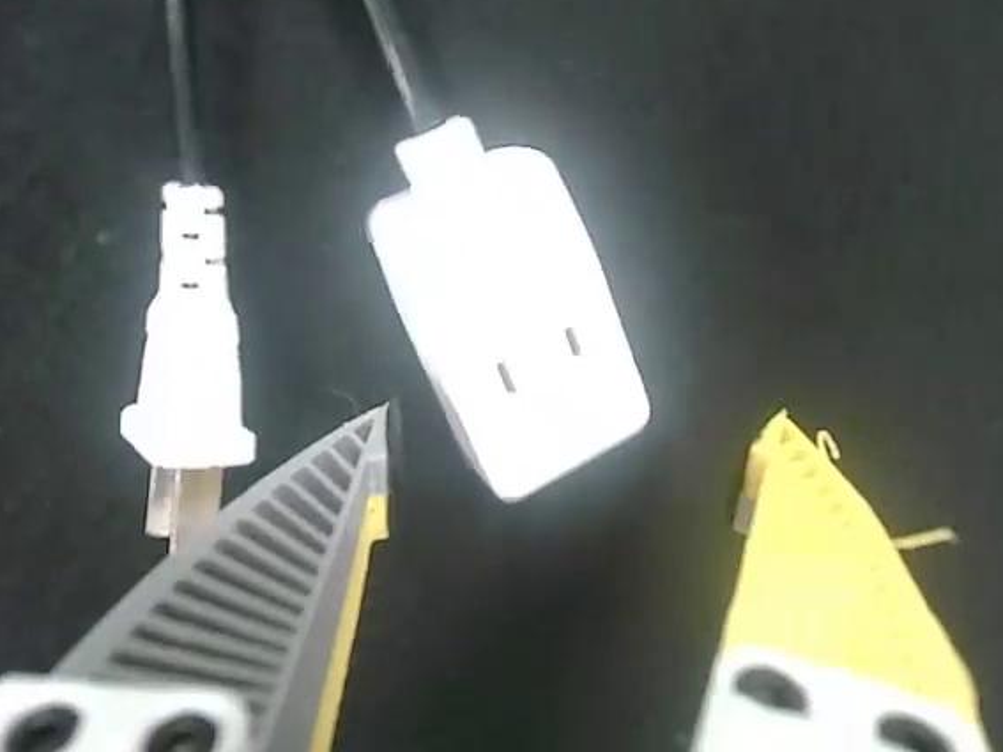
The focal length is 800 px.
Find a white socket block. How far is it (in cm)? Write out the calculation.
Location: (503, 310)
Opposite edges: (428, 131), (581, 466)
Apparent size = sqrt((581 - 428)^2 + (466 - 131)^2) = 368 px
Real size ≈ 5.8 cm
Depth = focal length * real size / apparent size = 800 * 5.8 / 368 = 12.6 cm
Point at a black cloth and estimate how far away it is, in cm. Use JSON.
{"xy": [857, 115], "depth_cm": 15.0}
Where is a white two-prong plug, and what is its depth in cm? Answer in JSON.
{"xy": [190, 370], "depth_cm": 11.7}
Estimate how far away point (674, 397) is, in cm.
15.2
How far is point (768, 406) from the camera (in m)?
0.158
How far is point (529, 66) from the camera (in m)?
0.132
